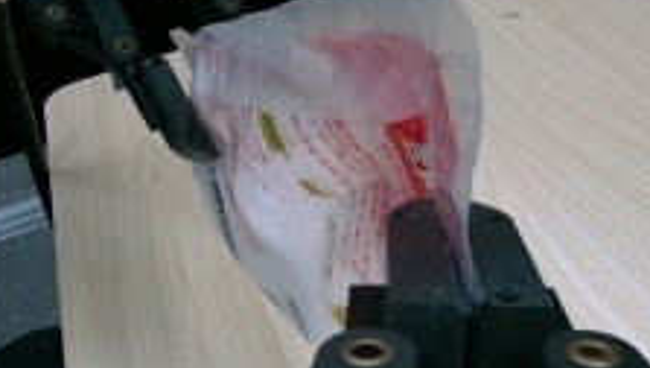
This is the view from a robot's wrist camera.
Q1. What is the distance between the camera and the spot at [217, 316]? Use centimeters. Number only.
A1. 34.5

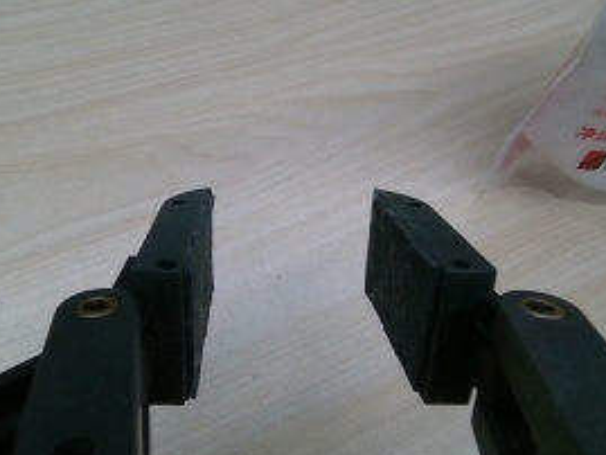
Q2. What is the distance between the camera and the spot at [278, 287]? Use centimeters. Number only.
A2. 16.4

